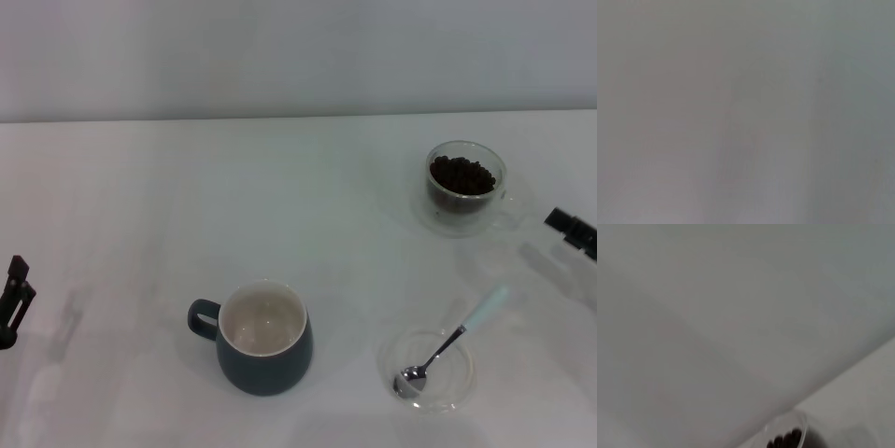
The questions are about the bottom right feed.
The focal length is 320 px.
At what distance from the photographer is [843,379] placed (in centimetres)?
50.3

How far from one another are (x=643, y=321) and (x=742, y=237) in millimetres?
200

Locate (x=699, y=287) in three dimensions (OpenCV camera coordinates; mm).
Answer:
(-64, -68, 451)

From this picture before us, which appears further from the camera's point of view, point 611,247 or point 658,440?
point 658,440

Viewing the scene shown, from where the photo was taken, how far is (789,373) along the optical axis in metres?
0.54

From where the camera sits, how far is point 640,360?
1.750ft

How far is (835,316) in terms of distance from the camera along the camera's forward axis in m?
0.47

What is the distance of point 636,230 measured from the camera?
403 mm

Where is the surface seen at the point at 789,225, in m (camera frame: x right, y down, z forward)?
(0.052, -0.132, 0.390)

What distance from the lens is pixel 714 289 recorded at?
453 mm

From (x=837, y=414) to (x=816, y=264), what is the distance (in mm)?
209

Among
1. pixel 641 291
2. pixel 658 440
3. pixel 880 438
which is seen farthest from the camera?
pixel 658 440

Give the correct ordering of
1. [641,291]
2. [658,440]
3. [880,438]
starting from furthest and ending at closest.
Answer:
[658,440] → [641,291] → [880,438]

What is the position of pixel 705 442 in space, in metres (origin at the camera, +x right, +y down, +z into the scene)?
(-0.080, 0.209, 0.638)

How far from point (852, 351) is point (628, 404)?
0.40 metres

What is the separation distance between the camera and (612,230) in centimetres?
40.4

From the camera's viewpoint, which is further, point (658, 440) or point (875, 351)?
point (658, 440)

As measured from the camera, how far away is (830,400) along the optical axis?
49.8cm

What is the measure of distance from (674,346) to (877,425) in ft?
1.03

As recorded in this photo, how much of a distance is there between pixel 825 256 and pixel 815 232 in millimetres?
36

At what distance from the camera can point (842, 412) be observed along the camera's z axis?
0.45m

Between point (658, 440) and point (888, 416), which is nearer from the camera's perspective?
point (888, 416)

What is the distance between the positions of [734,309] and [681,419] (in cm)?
25.7
